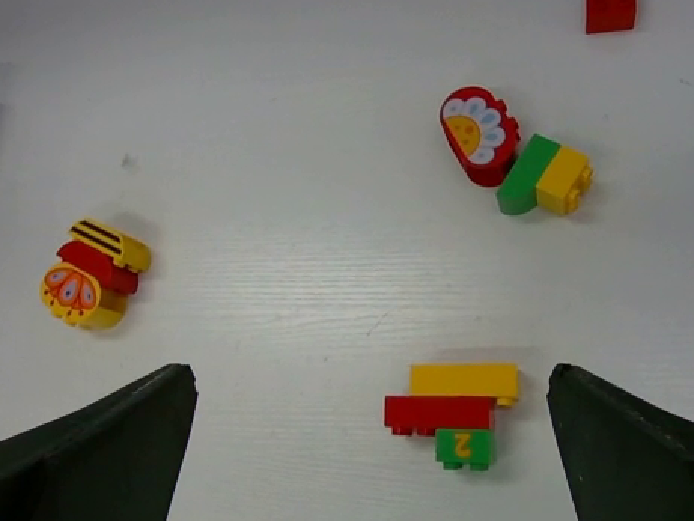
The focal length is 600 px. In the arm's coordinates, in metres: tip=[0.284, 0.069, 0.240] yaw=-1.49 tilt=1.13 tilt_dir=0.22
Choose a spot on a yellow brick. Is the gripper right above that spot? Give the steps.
Yellow brick: pixel (449, 380)
Where the gripper would land: (479, 418)
Gap right in the image ≈ -0.016 m
Gap up in the image ≈ 0.023 m
Image right, in the arm's axes = (cos(yaw), sin(yaw)) = (cos(-1.49), sin(-1.49)) = (0.081, -0.997)
Image up, in the arm's axes = (-sin(yaw), cos(yaw)) = (0.997, 0.081)
Move = gap right · image right + gap up · image up = -0.016 · (0.081, -0.997) + 0.023 · (0.997, 0.081) = (0.022, 0.018) m
New position = tip + move = (0.284, 0.069) + (0.022, 0.018) = (0.306, 0.087) m
Length of the move = √(0.022² + 0.018²) = 0.028 m
Lined up (within 0.02 m)? 0.028 ≥ 0.02, so no
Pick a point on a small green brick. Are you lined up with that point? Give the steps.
Small green brick: pixel (518, 190)
Where the gripper would land: (479, 418)
Gap right in the image ≈ 0.031 m
Gap up in the image ≈ 0.139 m
Image right, in the arm's axes = (cos(yaw), sin(yaw)) = (cos(-1.49), sin(-1.49)) = (0.081, -0.997)
Image up, in the arm's axes = (-sin(yaw), cos(yaw)) = (0.997, 0.081)
Move = gap right · image right + gap up · image up = 0.031 · (0.081, -0.997) + 0.139 · (0.997, 0.081) = (0.141, -0.020) m
New position = tip + move = (0.284, 0.069) + (0.141, -0.020) = (0.425, 0.049) m
Length of the move = √(0.141² + (-0.020)²) = 0.142 m
Lined up (within 0.02 m)? 0.142 ≥ 0.02, so no
